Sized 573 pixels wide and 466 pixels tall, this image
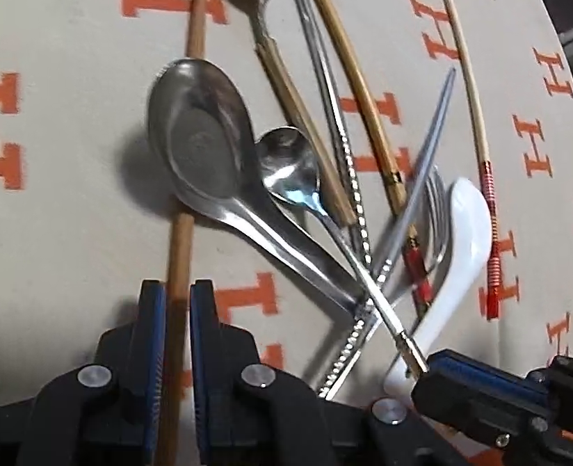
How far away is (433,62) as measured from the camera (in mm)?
232

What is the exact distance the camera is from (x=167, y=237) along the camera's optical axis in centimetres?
14.7

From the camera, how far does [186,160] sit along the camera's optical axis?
0.126 meters

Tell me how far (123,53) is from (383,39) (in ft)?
0.461

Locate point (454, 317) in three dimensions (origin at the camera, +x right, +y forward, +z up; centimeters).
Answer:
(9.1, 21.5, -4.6)

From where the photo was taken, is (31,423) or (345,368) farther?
(345,368)

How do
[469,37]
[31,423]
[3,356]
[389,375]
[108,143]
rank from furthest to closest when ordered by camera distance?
[469,37], [389,375], [108,143], [3,356], [31,423]

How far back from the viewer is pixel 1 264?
119 mm

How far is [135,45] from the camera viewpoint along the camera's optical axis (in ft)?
0.486

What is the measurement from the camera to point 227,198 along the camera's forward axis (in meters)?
0.148

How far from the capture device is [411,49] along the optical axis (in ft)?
0.734

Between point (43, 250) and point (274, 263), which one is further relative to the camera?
point (274, 263)

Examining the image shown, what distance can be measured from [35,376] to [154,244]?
6.3 centimetres

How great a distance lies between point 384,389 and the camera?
187 mm

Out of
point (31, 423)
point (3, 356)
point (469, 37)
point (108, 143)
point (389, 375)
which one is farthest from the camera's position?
point (469, 37)

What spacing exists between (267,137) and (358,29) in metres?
0.094

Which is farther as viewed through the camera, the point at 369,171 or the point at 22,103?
the point at 369,171

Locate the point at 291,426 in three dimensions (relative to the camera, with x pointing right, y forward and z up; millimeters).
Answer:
(2, 71, -34)

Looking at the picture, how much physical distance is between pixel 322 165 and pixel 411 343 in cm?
8.0

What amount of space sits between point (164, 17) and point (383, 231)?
134mm

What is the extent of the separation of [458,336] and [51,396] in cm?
20.3

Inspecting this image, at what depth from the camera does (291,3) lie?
0.614ft

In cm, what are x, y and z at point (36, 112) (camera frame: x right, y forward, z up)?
(-8.7, 12.8, 4.2)
